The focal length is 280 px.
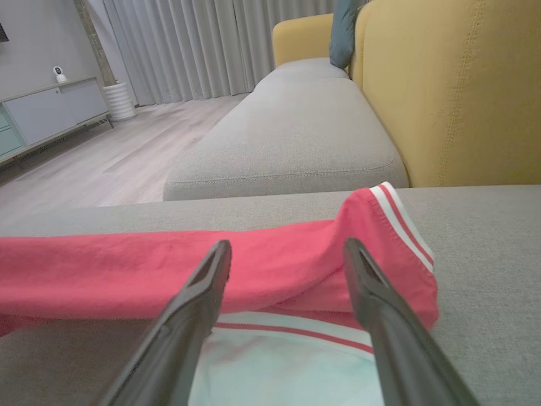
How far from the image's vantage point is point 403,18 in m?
0.659

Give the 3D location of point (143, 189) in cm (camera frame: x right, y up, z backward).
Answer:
(-66.6, 7.0, -149.4)

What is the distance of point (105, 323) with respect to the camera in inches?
9.76

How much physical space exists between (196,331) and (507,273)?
27.3 centimetres

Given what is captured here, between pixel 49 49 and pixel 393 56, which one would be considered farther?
pixel 49 49

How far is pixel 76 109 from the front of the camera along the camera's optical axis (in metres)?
2.555

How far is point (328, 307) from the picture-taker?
198 mm

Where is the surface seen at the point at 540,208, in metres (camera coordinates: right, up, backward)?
(0.316, -0.006, -0.303)

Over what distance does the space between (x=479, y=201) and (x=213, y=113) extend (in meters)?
2.839

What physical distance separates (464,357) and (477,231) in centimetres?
15.8

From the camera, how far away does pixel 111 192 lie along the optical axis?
1.515 m

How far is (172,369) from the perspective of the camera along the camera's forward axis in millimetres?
62

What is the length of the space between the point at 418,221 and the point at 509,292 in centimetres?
11.6

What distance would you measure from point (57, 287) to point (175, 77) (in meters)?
4.063

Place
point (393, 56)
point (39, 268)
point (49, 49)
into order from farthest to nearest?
1. point (49, 49)
2. point (393, 56)
3. point (39, 268)

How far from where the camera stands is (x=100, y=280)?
212 millimetres

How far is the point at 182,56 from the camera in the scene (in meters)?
3.603

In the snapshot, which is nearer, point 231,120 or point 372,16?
point 231,120

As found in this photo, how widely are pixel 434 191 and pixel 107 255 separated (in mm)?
398

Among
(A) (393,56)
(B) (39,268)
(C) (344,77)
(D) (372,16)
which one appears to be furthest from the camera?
(C) (344,77)

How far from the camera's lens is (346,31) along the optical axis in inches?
60.95

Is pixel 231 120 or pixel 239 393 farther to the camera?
pixel 231 120

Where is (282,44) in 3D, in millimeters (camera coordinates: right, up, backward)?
(111, 1421, -2600)
